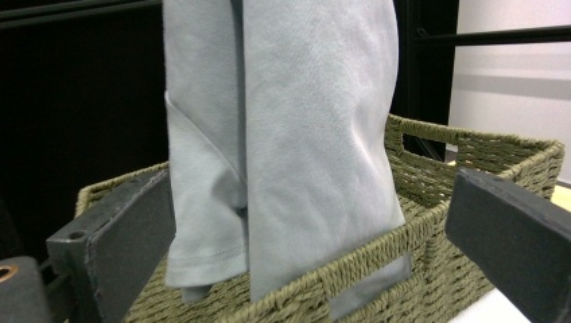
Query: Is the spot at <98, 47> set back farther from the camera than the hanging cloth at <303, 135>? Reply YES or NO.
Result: YES
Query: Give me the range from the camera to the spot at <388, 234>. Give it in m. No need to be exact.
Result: The spot at <388, 234> sits about 0.17 metres away.
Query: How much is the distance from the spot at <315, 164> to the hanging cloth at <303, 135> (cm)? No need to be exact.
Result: Straight line: 2 centimetres.
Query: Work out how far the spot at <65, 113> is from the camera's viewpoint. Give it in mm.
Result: About 834 millimetres from the camera.
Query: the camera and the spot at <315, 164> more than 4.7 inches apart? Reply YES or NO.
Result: YES
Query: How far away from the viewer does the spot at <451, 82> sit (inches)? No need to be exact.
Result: I'd estimate 49 inches.
